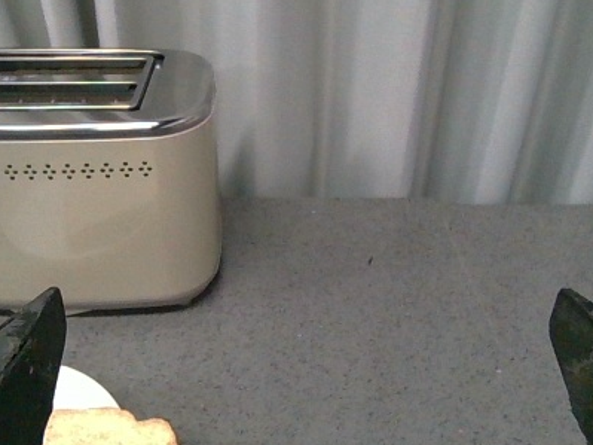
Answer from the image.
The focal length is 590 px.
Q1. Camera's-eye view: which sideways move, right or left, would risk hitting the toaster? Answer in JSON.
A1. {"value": "left"}

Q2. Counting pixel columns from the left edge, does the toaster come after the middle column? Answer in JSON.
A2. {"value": "no"}

